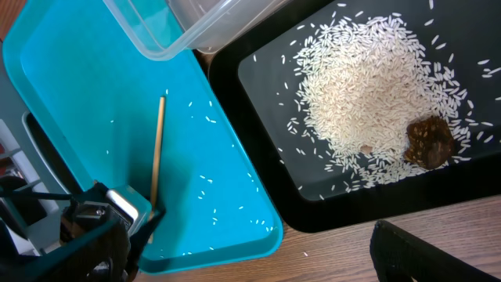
The teal tray @ column 88, row 82 — how much sideways and how much up or down to line up?
[A] 218 millimeters left, 0 millimeters up
[B] 218 millimeters right, 0 millimeters up
-> [A]
Say whether the arm needs to shift left or right to align with the black tray @ column 459, row 183.
[A] right
[B] left
-> [A]
camera to the teal tray @ column 88, row 82 distance pls
[A] 203 millimeters
[B] 340 millimeters
-> [B]
What forward distance along the approach axis separates the fingertips from the black tray @ column 459, row 183?
[A] 64 millimeters
[B] 104 millimeters
-> [B]
